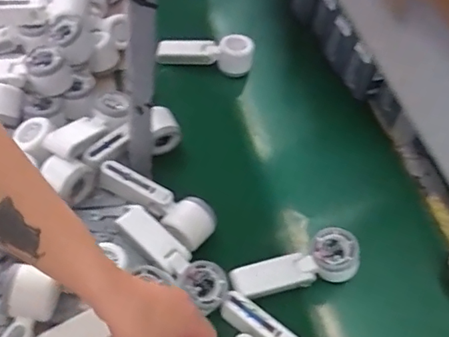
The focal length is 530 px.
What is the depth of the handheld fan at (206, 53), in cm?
93.1
